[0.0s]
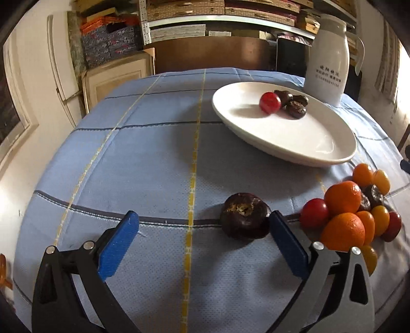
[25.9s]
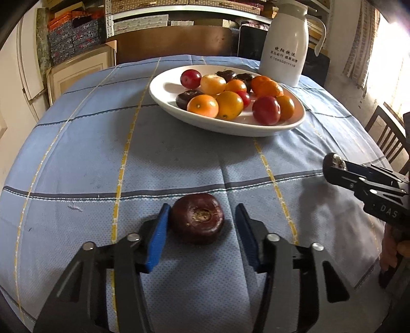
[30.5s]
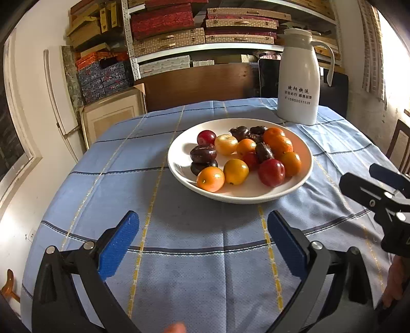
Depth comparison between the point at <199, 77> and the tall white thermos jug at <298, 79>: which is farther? The point at <199, 77>.
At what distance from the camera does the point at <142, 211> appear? 222 millimeters.
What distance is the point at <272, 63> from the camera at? 885 millimeters.
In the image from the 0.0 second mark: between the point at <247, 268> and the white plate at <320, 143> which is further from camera The white plate at <320, 143>.
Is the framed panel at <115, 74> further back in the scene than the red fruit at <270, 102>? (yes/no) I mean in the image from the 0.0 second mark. Yes.
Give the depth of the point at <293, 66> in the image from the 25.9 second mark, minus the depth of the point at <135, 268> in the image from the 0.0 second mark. 221 millimeters.
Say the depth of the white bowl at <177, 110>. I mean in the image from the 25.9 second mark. 157 millimeters.
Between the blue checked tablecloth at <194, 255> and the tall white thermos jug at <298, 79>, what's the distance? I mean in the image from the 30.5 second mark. 469 millimeters.
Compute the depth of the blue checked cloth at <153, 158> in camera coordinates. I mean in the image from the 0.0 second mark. 194 millimeters.
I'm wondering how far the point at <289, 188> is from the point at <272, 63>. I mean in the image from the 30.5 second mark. 1122 millimeters.
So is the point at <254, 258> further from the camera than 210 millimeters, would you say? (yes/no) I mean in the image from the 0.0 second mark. No.
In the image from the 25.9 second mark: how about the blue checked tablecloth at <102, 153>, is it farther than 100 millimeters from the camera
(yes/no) Yes.
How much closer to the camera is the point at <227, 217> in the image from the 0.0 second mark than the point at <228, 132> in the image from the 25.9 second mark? 45 millimeters.
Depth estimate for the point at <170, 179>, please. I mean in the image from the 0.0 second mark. 172 millimeters.
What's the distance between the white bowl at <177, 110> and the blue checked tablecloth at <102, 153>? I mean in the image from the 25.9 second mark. 106 millimeters.
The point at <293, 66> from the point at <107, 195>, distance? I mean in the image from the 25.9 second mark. 515 millimeters.
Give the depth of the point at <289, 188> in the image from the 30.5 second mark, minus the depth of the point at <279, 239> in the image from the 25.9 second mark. 126 millimeters.
